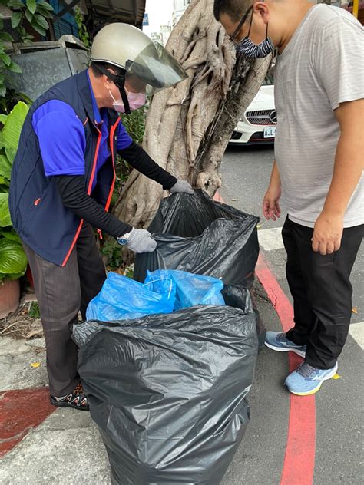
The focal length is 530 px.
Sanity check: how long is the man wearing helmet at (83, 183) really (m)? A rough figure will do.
1.5 metres
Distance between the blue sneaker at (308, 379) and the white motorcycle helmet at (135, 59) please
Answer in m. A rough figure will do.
1.6 metres
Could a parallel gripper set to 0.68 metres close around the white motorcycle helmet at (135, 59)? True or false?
True
